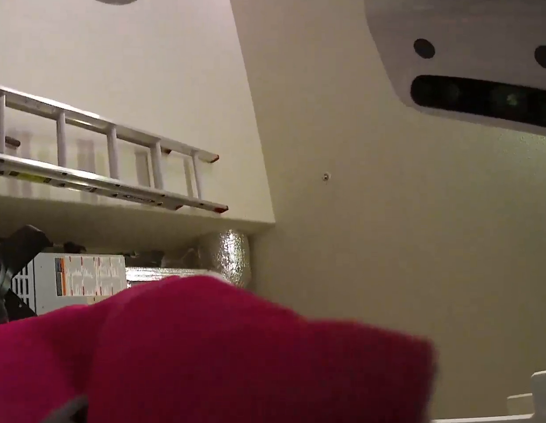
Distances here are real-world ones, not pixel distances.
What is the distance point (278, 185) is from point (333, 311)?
0.949 meters

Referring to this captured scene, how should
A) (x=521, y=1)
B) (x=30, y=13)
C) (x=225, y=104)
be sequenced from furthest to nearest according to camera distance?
(x=225, y=104)
(x=30, y=13)
(x=521, y=1)

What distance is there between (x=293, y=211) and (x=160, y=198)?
3.133ft

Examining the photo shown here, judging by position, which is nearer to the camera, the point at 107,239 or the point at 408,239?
the point at 408,239

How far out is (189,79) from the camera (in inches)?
116.03

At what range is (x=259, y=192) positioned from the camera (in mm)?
3031

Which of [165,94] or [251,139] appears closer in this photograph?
[165,94]

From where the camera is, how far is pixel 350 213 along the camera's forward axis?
261.2 centimetres

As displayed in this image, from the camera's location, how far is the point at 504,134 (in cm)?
209.5

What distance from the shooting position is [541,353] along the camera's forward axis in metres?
1.808

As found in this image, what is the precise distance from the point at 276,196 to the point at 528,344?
172.2cm

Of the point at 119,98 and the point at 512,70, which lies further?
the point at 119,98

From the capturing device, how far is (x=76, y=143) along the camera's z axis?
2165 mm

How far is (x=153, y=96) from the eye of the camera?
2653mm

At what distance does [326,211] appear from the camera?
2.737 metres

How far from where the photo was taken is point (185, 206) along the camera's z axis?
251.6 cm

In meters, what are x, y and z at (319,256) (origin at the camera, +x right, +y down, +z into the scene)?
(0.290, 0.260, 2.716)

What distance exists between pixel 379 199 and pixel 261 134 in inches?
43.85

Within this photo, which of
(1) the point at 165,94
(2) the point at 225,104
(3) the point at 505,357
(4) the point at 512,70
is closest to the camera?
(4) the point at 512,70

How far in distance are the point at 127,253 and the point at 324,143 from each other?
1493mm

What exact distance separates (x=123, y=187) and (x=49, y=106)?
53.8cm

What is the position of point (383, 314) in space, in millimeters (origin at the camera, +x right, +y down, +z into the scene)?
(592, 528, 2355)

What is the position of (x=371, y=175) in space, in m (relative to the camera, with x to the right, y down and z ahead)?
(0.543, -0.206, 2.557)
